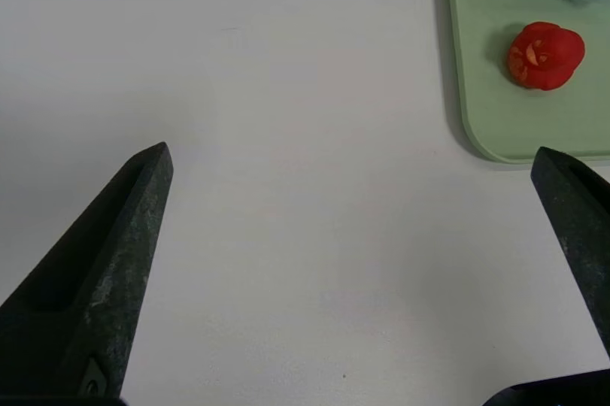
(1) What is the depth value of the duck? Measure in centimetres. Leave out the unit.
Solution: 31.4
(2) For the duck, is its width over 6 cm? True or false?
Solution: false
(3) Any idea how far the tray located at (483, 115) is from the duck located at (544, 55)? Measure in centimetres. Leave out the unit.
Solution: 5.4
(4) Distance of the tray from the lens? Measure in centimetres. Leave out the unit.
Solution: 32.6
